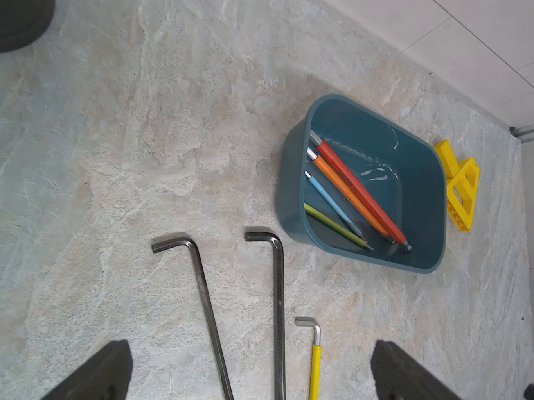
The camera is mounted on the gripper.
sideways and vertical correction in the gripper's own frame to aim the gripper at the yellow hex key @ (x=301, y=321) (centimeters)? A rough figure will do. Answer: right by 6 cm; down by 16 cm
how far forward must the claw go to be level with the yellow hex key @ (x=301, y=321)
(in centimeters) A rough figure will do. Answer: about 15 cm
